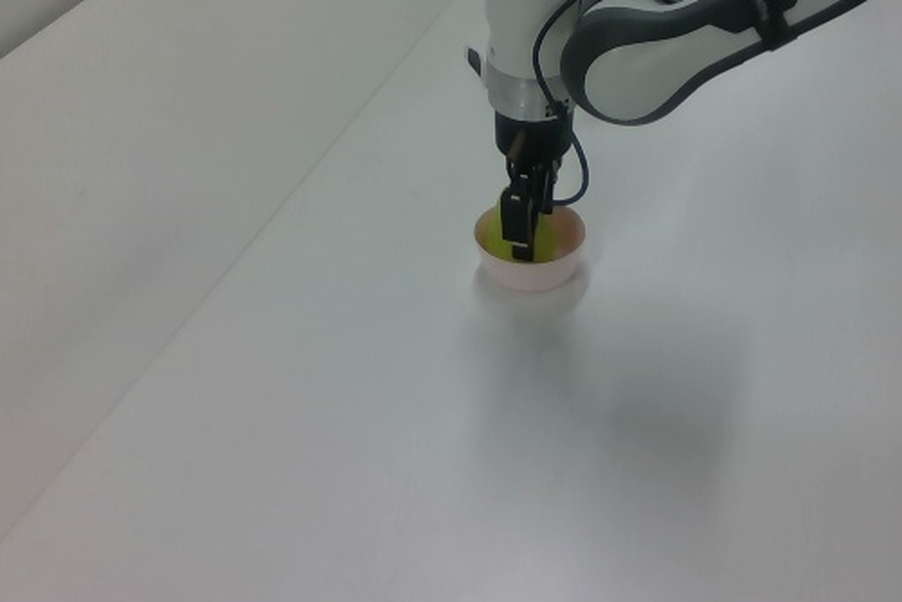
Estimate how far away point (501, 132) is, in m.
1.015
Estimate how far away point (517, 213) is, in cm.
102.3
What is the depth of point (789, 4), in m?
0.790
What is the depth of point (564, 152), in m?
1.026
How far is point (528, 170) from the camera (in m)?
1.025
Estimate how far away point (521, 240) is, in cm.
104.5
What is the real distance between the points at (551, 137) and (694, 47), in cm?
21.3
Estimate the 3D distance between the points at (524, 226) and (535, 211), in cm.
3.2
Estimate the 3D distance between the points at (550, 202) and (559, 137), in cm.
14.6
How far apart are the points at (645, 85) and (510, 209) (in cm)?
23.1
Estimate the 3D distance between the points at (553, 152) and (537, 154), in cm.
1.6
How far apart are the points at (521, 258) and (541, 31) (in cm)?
25.8
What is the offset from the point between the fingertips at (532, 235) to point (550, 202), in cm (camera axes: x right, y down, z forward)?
2.0, -3.4, 1.3
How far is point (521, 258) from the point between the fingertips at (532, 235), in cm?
5.0
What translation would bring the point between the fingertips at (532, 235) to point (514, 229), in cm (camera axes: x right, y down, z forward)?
-2.3, -0.6, -7.2
